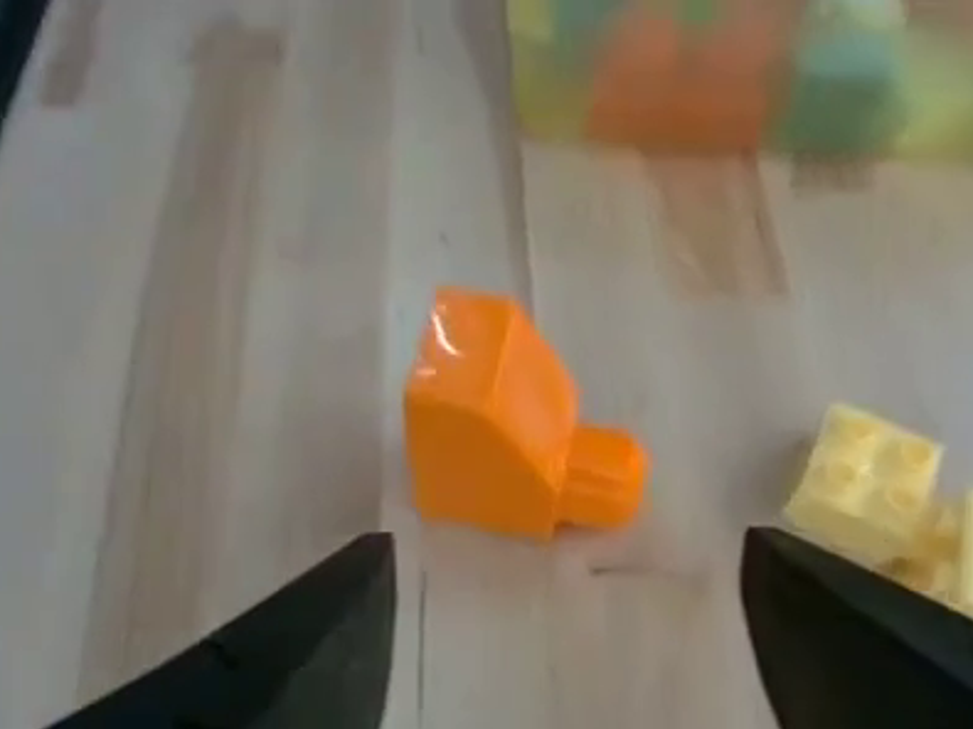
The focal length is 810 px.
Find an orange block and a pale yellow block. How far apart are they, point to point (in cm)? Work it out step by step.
Orange block: at (523, 471), depth ≈ 18.7 cm
Pale yellow block: at (863, 496), depth ≈ 20.9 cm
Difference in the image plane ≈ 8.9 cm
Depth difference = 20.9 − 18.7 = 2.2 cm
Straight-line distance = √(difference in the image plane² + depth difference²) = √(8.9² + 2.2²) = 9.2 cm
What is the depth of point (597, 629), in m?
0.209
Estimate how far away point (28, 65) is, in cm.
30.1
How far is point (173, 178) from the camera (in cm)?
27.7
